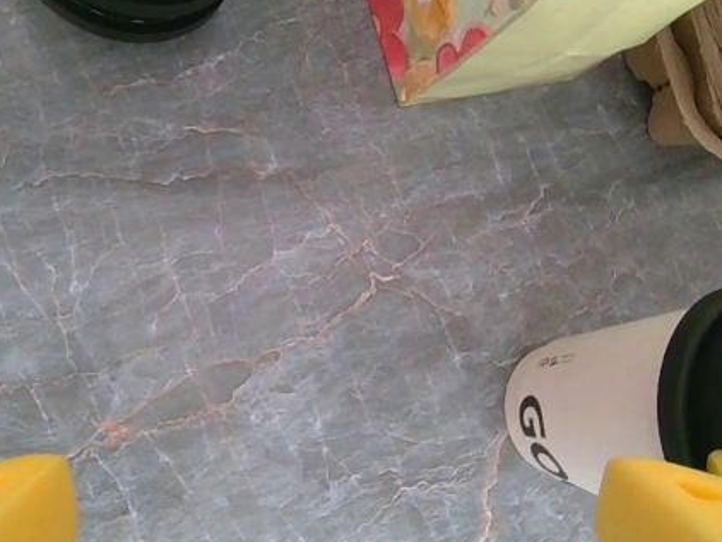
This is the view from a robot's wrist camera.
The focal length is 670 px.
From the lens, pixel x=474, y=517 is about 12 in away.
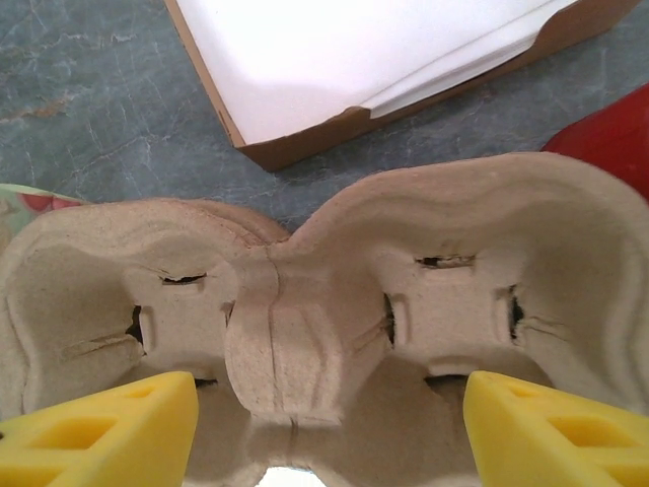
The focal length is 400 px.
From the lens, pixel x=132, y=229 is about 5 in away.
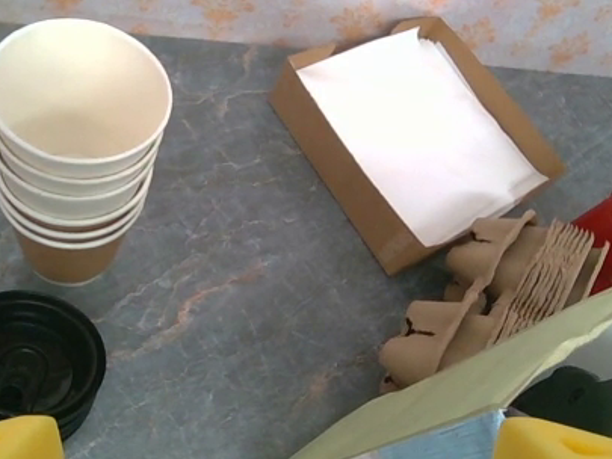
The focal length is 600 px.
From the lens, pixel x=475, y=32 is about 26 in away.
